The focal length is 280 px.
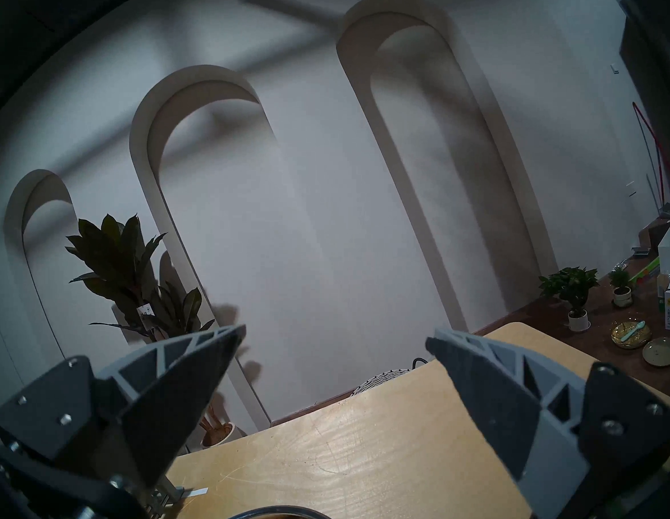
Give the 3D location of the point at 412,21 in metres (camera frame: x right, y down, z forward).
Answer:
(0.520, -1.595, 1.606)

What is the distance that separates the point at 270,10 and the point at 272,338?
198.4 centimetres

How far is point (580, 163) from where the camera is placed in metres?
1.512

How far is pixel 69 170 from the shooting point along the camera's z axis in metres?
1.403

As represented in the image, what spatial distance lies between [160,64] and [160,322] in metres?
1.474

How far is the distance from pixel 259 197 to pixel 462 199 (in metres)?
1.271

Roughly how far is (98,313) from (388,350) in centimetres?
189.2

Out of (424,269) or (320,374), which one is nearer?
(424,269)

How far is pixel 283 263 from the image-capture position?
1696 millimetres

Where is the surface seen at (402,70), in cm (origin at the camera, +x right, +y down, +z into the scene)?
(43.3, -121.0, 163.5)

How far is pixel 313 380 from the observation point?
1.764 meters

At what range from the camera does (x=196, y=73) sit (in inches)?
58.02

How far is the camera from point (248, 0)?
137.9 cm

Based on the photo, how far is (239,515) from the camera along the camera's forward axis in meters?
0.226

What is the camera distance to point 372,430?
0.336m

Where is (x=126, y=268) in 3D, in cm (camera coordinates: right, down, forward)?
(-104.2, 5.0, 129.6)

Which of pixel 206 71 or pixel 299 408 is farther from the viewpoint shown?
pixel 299 408

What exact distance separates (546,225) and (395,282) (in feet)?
3.279

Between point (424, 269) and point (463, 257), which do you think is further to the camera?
point (463, 257)

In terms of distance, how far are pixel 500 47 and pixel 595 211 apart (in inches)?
48.06

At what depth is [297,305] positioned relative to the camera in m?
1.719
